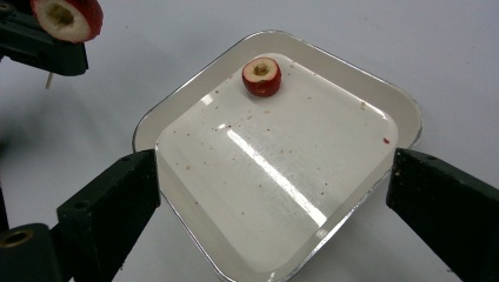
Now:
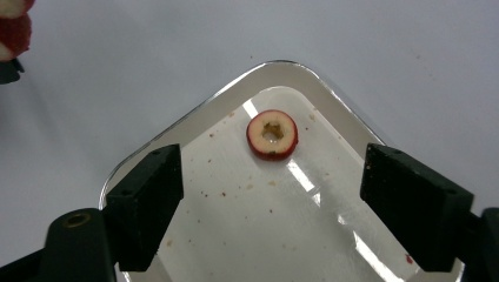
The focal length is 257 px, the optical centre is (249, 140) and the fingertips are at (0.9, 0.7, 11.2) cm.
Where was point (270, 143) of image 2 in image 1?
[259, 76]
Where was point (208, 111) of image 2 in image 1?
[213, 72]
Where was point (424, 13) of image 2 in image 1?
out of view
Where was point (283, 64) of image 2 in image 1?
[266, 32]
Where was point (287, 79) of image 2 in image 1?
[271, 45]
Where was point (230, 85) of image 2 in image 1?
[228, 51]
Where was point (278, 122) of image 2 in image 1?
[264, 63]
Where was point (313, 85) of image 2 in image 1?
[289, 42]
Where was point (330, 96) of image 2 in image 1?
[304, 46]
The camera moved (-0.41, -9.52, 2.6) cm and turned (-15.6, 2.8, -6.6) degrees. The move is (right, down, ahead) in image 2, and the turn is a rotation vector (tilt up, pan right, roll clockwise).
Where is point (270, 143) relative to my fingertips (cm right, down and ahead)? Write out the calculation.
Match in image 1: (259, 76)
Lens distortion: small
With the camera's turn undone = (259, 76) rotated by (15.6, -2.8, 6.6) degrees = (259, -4)
Disparity in y = -4 − 143 = -147 px
Pixels from centre = -4 − 140 = -144 px
Depth = (focal length × move down − pixels from centre × move ahead) / disparity = (257 × (-9.52) − (-144) × 2.6) / (-147) = (-2446.64 − (-374.4)) / (-147) = -2072.24 / (-147) = 14.1 cm
Right of the camera = (x − centre x) × depth / focal length = (270 − 249) × 14.1 / 257 = 1.2 cm
Down from the camera = (y − centre y) × depth / focal length = (143 − 140) × 14.1 / 257 = 0.2 cm
From the fingertips = (right, down, depth) − fingertips = (1.2, 0.2, 14.1) − (0.9, 0.7, 11.2) = (0.3, -0.5, 2.9) cm
Is that point where the fingertips would close? no
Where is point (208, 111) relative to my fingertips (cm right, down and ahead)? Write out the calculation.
Match in image 1: (213, 72)
Lens distortion: small
With the camera's turn undone = (213, 72) rotated by (15.6, -2.8, 6.6) degrees = (208, -17)
Disparity in y = -17 − 111 = -128 px
Pixels from centre = -17 − 140 = -157 px
Depth = (focal length × move down − pixels from centre × move ahead) / disparity = (257 × (-9.52) − (-157) × 2.6) / (-128) = (-2446.64 − (-408.2)) / (-128) = -2038.44 / (-128) = 15.9 cm
Right of the camera = (x − centre x) × depth / focal length = (208 − 249) × 15.9 / 257 = -2.5 cm
Down from the camera = (y − centre y) × depth / focal length = (111 − 140) × 15.9 / 257 = -1.8 cm
From the fingertips = (right, down, depth) − fingertips = (-2.5, -1.8, 15.9) − (0.9, 0.7, 11.2) = (-3.4, -2.5, 4.7) cm
Is that point where the fingertips would close? no
